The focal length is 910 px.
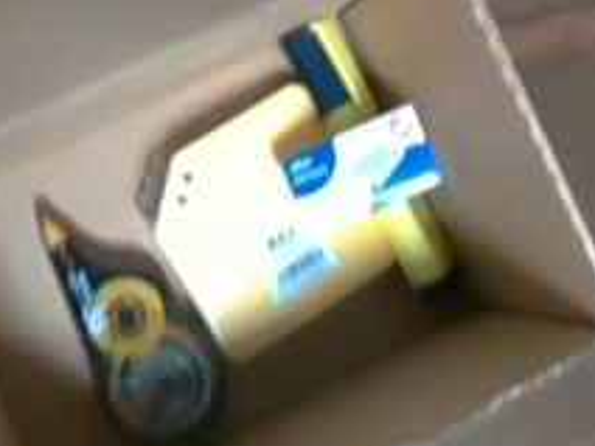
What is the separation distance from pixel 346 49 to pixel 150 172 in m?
0.09

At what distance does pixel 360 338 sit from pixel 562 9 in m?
0.17

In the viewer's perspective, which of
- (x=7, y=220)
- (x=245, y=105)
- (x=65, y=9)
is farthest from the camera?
(x=245, y=105)

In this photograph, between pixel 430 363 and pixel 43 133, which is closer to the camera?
pixel 43 133

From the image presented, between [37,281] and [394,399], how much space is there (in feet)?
0.45

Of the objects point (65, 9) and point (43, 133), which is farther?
point (43, 133)

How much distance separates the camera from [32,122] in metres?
0.25

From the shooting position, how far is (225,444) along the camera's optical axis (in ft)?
1.14

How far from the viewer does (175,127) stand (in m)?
0.35

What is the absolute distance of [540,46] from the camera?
0.40 meters

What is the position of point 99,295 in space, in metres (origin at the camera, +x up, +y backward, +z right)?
(-0.027, -0.331, -0.074)

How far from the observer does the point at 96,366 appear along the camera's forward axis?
0.34 metres

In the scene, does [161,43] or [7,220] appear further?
[7,220]

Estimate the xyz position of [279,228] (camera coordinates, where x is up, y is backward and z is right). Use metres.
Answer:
(-0.002, -0.344, -0.008)

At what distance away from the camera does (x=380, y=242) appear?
0.36m

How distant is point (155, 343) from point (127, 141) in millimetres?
78

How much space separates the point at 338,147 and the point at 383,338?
0.273ft

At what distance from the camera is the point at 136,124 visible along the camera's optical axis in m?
0.35

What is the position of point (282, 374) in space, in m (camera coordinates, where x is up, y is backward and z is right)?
(-0.058, -0.359, -0.007)

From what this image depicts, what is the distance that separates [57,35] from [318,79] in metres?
0.12

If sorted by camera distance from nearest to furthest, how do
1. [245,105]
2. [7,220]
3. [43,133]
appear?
[43,133] < [7,220] < [245,105]

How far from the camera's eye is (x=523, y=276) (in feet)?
1.08

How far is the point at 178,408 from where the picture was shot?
1.113 feet
